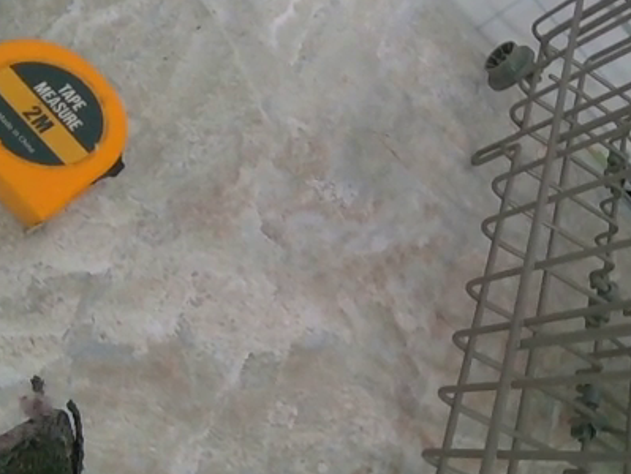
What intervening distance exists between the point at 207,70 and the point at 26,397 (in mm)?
165

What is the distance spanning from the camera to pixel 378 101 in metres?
0.36

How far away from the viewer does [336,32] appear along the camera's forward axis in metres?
0.36

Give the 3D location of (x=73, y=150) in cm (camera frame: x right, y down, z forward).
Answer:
(-8.8, -3.2, 23.4)

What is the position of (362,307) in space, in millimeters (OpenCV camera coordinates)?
(25, 36, 318)

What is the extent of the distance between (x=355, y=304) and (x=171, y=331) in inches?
3.82

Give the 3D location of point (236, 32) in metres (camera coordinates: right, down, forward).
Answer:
(-0.040, -0.104, 0.318)

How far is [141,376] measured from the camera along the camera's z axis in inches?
9.73

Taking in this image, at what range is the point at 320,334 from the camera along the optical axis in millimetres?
299

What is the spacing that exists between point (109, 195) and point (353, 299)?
0.13m

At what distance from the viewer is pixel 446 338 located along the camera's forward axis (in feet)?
1.14

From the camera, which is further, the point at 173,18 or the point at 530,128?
the point at 530,128

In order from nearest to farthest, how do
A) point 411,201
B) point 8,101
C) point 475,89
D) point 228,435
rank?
point 8,101 < point 228,435 < point 411,201 < point 475,89

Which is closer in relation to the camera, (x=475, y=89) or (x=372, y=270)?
(x=372, y=270)

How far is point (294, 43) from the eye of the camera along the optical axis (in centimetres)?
33.9

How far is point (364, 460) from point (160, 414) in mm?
102

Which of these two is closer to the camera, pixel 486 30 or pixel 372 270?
pixel 372 270

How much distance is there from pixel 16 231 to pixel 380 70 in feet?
0.74

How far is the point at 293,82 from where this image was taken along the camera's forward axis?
1.088 feet

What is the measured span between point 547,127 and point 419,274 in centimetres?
17.3

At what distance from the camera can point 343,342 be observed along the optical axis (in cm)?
30.5

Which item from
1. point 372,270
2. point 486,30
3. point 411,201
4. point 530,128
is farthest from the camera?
point 486,30

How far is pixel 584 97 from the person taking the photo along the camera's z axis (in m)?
0.44
